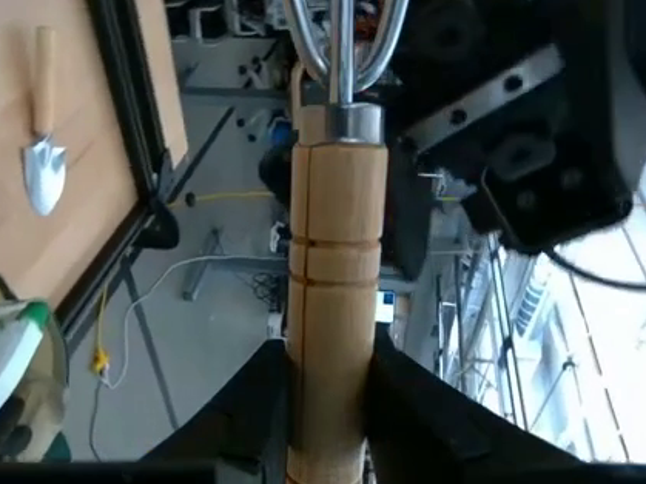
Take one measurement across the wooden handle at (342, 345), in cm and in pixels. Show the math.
True size ≈ 1.6 cm
Endpoints: (288, 344), (373, 347)
Size in the image = √((373 − 288)² + (347 − 344)²) = 85 px
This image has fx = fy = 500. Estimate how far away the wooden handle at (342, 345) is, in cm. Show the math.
Distance = focal length × true size / size in the image = 500 × 1.6 / 85 = 9.4 cm
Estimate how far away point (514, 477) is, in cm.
4.7
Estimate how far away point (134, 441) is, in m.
2.74
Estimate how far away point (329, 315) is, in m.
0.09
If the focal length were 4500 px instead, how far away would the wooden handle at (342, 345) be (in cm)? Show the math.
Distance = focal length × true size / size in the image = 4500 × 1.6 / 85 = 84.7 cm
